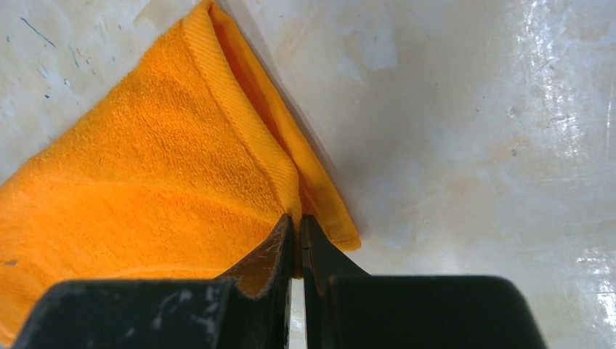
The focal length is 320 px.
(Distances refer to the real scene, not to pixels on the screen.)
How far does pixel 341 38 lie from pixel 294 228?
7.9 centimetres

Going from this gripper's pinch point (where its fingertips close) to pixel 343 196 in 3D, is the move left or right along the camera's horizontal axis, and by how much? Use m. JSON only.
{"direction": "right", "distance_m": 0.020}

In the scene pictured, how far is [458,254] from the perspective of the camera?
0.441 ft

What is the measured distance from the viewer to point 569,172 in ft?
0.345

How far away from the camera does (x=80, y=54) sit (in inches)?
6.54

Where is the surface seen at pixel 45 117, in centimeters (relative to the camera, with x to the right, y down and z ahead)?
(-17.1, -3.8, 20.2)

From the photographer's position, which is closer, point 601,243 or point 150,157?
point 601,243

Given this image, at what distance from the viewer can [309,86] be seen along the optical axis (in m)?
0.126

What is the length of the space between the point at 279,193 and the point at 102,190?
0.123 meters

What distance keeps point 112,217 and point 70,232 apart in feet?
0.181

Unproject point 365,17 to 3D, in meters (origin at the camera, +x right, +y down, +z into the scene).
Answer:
(0.020, -0.055, 0.108)

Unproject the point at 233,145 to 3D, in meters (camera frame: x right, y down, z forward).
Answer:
(-0.035, -0.014, 0.148)

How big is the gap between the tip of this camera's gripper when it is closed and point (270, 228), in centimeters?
1.9

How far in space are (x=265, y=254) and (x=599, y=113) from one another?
111 millimetres

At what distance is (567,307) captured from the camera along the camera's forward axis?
0.414 ft

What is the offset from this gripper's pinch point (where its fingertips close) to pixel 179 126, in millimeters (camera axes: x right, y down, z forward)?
(-59, -45, 4)

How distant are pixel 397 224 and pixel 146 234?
6.07 inches

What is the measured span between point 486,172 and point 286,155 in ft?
0.264

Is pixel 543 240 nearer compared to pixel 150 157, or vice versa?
pixel 543 240

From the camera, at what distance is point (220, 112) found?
0.143 metres

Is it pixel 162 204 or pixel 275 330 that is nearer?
pixel 275 330

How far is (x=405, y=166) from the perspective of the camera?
126mm

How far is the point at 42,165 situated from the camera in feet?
0.653

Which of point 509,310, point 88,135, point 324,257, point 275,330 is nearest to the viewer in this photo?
point 509,310

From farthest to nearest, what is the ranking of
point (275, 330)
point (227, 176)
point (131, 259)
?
point (131, 259) > point (227, 176) > point (275, 330)

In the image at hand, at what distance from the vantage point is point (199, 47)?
0.432 ft

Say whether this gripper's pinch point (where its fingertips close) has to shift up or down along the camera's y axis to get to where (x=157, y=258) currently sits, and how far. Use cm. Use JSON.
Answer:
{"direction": "down", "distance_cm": 3.3}
